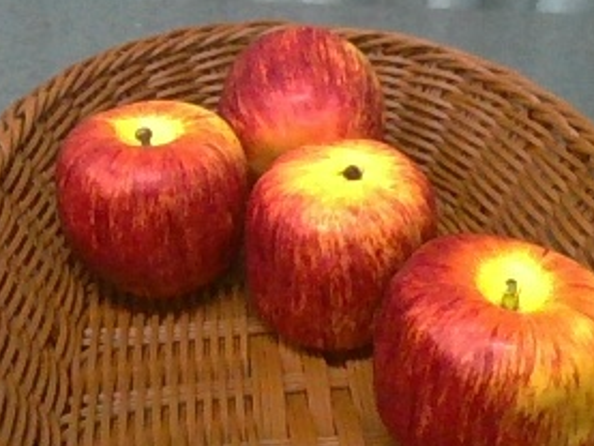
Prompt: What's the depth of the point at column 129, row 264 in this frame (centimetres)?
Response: Its depth is about 29.3 centimetres.

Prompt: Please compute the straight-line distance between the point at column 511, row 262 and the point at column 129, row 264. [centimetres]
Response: My estimate is 12.6 centimetres.

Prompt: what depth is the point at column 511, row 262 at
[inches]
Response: 9.7 inches.

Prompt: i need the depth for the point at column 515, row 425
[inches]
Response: The camera is 8.8 inches from the point at column 515, row 425.

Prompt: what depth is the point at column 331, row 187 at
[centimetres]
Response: About 28.5 centimetres.

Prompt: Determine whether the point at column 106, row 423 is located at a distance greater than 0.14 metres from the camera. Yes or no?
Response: Yes

